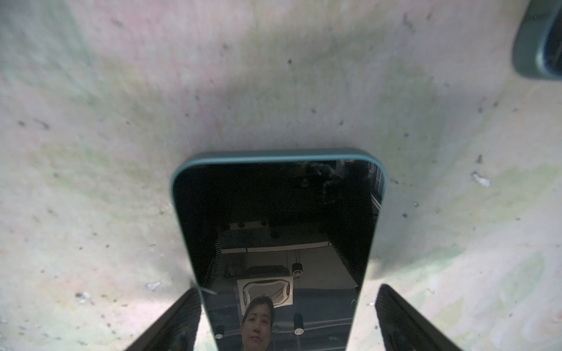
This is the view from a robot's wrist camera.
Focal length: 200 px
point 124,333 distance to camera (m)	0.103
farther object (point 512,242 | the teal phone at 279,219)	point 512,242
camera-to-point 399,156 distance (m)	0.076
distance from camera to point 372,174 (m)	0.071
